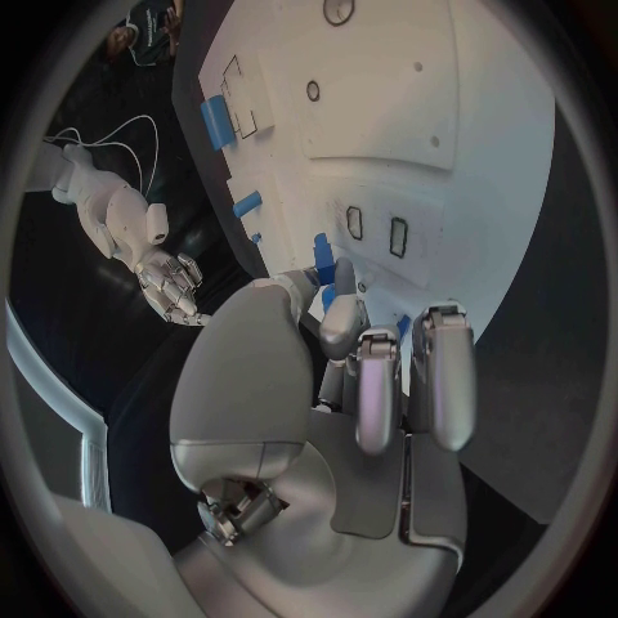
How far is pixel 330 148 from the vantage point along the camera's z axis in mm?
107

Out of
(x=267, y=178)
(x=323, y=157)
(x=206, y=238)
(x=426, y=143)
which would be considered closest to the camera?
(x=426, y=143)

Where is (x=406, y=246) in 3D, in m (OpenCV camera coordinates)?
(0.066, -0.036, 0.109)

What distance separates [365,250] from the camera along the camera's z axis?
14.2cm

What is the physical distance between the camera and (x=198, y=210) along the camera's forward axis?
0.693m

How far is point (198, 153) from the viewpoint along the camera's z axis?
343 mm

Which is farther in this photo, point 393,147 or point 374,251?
point 374,251

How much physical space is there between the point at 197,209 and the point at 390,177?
90.2cm

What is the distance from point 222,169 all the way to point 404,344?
0.399m

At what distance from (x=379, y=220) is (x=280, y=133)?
12.1 centimetres

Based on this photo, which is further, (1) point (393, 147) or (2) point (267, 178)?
(2) point (267, 178)

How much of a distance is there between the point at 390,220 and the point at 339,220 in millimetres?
50

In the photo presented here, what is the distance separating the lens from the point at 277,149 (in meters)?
0.154

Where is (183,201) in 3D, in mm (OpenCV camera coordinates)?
(-601, -412, 631)

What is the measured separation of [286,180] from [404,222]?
0.134 meters

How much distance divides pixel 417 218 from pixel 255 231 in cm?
26.1

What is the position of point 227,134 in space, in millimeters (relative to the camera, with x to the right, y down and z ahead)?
(-113, -189, 173)

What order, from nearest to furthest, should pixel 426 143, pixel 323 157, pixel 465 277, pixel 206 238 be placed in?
1. pixel 426 143
2. pixel 465 277
3. pixel 323 157
4. pixel 206 238

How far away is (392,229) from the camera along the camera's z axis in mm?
111

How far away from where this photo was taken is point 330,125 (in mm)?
96

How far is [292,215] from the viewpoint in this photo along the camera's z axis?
7.84 inches

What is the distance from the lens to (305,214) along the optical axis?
0.180 m
